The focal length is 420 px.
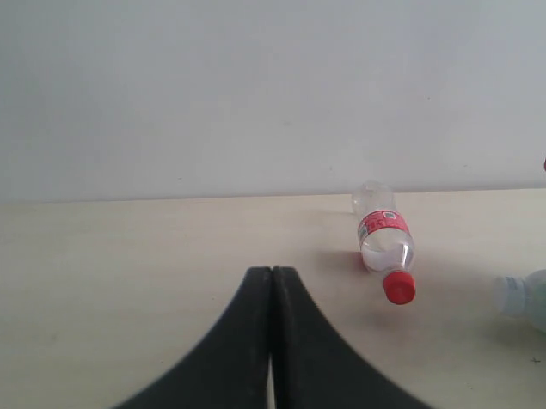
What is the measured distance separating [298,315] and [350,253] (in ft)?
1.557

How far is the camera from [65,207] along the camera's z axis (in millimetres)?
666

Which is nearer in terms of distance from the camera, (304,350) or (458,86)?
(304,350)

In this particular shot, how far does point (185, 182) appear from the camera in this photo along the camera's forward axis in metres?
0.699

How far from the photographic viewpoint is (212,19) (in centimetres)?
57.2

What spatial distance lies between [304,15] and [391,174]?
0.311m

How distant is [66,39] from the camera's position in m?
0.567

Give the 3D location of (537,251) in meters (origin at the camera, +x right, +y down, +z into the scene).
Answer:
(0.351, 0.062, 0.572)

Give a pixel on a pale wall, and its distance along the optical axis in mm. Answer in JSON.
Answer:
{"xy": [256, 85], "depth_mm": 628}

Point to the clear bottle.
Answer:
[384,244]

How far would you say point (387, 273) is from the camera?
1.487 ft

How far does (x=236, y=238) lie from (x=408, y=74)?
0.364m

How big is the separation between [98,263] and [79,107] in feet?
0.796

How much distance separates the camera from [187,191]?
0.707m

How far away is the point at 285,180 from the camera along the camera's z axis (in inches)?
28.32

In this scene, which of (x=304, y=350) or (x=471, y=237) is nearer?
(x=304, y=350)

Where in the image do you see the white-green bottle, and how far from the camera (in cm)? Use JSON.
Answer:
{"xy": [527, 299], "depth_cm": 42.5}

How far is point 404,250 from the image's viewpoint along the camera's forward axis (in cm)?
46.4

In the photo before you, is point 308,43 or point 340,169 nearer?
point 308,43

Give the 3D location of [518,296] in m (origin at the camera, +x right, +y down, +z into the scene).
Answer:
(0.241, 0.090, 0.426)
